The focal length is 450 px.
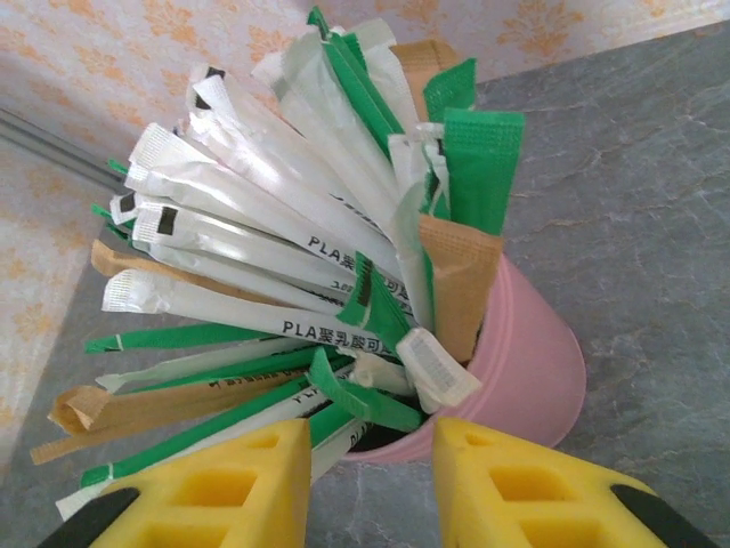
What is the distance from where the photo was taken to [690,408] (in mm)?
225

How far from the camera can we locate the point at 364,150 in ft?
0.425

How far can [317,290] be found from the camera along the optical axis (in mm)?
191

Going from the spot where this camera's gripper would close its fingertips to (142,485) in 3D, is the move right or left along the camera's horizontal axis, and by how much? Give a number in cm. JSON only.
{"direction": "left", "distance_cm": 3.4}

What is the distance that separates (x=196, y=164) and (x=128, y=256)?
4.1 centimetres

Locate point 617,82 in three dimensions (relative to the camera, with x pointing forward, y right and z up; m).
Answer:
(0.306, 0.172, 0.130)

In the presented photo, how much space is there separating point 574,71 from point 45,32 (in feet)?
1.650

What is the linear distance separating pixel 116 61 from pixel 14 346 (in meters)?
0.476

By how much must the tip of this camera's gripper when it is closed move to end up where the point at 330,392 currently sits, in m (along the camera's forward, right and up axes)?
(-0.011, -0.008, 0.013)

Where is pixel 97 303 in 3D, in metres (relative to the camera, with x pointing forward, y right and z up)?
(0.651, -0.400, -0.048)

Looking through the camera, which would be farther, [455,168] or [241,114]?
[241,114]

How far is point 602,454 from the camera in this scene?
9.45 inches

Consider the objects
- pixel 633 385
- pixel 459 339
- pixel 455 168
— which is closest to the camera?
pixel 455 168

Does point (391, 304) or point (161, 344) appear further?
point (161, 344)

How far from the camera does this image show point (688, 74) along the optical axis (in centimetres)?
28.1

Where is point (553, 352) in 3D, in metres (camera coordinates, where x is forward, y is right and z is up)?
(0.204, 0.085, -0.038)

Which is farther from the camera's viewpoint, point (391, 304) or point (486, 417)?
point (486, 417)

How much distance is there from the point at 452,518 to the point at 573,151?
0.294m

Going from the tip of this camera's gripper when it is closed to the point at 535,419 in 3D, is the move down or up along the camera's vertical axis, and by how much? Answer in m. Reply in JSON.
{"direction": "down", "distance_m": 0.032}

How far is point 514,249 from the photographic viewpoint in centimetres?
30.9

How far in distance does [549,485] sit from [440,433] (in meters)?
0.020

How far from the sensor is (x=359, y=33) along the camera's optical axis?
0.121 metres

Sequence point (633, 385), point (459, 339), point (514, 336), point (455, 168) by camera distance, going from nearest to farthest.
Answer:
point (455, 168) → point (459, 339) → point (514, 336) → point (633, 385)

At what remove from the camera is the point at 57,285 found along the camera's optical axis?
0.712m

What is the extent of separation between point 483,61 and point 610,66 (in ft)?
0.308

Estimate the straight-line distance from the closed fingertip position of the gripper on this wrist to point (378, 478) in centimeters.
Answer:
24.2

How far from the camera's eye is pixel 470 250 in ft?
0.256
